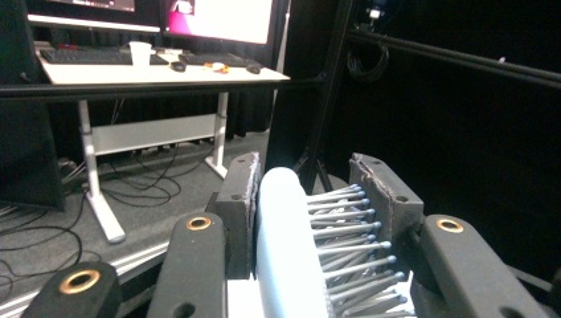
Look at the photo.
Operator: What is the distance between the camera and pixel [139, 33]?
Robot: 49.4 inches.
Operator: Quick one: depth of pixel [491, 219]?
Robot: 44.1 inches.
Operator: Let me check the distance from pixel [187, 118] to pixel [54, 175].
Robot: 27.7 inches.
